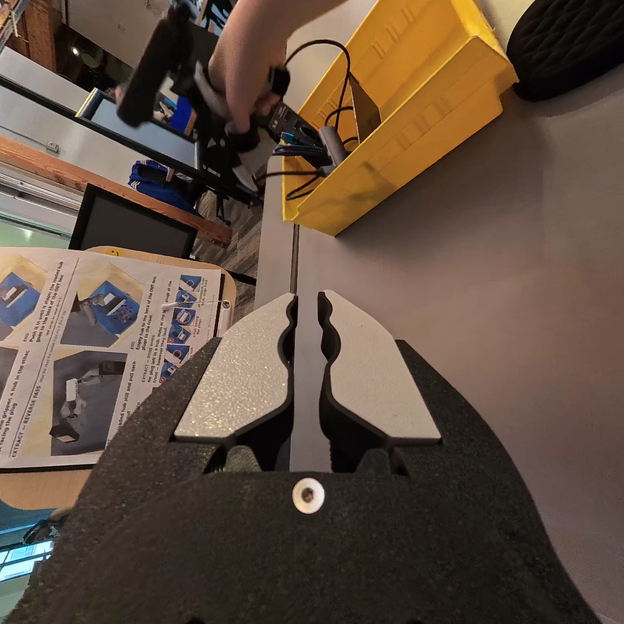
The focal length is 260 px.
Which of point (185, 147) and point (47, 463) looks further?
point (185, 147)

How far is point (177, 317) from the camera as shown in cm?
40.2

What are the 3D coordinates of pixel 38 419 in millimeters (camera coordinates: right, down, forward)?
(-330, 130, 316)

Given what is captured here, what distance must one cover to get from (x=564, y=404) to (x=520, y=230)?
0.157 metres

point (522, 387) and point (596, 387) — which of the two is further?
point (522, 387)

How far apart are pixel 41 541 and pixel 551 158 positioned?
728.2cm

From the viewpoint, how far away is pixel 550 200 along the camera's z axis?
0.780ft

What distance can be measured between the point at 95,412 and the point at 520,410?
471mm

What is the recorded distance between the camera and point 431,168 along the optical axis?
1.131 ft

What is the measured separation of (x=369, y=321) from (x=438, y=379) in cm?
3.4

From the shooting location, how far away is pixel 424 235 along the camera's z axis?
1.077ft

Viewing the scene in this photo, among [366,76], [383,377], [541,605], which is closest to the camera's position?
[541,605]

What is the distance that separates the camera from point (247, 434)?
64mm

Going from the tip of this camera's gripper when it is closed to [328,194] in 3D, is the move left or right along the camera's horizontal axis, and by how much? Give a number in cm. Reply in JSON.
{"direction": "right", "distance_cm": 2.3}

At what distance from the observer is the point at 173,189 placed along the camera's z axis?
9.800 feet

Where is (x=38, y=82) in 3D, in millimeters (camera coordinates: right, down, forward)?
(-4079, -3419, 3904)

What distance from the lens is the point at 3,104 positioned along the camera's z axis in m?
3.578

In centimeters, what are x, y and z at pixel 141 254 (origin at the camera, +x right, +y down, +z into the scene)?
(-26.9, -9.0, 41.4)

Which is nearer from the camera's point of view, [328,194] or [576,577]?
[576,577]

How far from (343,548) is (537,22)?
45.0 cm

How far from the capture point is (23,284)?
0.361m

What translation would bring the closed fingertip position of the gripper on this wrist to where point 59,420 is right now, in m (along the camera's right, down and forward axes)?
(-0.310, 0.142, 0.178)

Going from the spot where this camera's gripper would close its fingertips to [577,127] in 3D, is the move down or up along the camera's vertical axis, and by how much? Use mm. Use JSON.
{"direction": "up", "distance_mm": 156}

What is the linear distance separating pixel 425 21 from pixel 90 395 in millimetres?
663

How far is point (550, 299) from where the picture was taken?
222mm

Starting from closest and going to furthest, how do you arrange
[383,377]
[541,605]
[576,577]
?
[541,605], [383,377], [576,577]

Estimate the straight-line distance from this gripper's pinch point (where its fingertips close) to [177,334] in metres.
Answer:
0.325
